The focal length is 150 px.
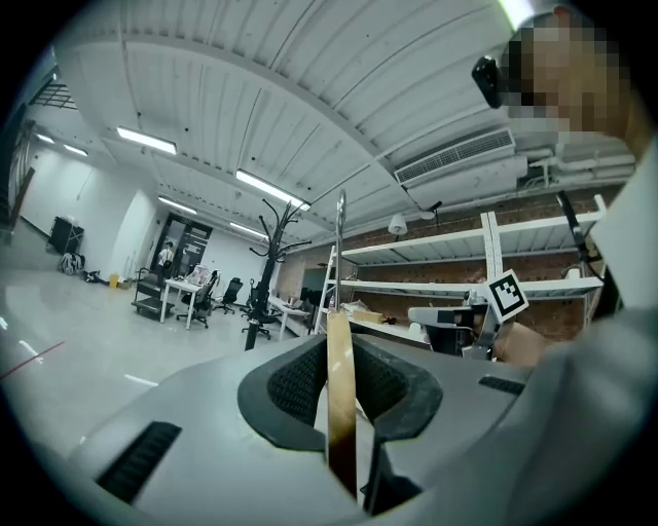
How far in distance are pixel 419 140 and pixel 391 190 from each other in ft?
2.965

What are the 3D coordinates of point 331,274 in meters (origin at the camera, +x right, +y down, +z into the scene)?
(0.009, 0.206, 2.475)

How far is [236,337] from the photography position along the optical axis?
102.81 inches

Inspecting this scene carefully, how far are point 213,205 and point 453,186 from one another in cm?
539.6

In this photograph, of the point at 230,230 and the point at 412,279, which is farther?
the point at 230,230

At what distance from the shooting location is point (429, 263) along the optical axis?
178.9cm

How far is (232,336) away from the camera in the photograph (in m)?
2.593

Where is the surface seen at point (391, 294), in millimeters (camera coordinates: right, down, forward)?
(860, 464, 2115)

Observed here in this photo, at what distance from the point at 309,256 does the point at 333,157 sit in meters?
3.045

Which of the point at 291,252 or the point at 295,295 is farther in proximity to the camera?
the point at 291,252

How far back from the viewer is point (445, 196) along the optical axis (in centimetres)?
154.7

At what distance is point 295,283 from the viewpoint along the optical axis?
4729 millimetres

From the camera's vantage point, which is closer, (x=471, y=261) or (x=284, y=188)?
(x=471, y=261)

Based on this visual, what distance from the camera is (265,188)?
206.0cm

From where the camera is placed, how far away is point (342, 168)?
197.0cm

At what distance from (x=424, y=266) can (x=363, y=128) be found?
1.780 m

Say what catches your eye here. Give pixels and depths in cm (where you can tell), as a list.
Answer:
- hanger (339, 391)
- rack (269, 258): 85.8 cm

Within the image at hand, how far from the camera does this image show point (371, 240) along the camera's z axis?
9.103 feet
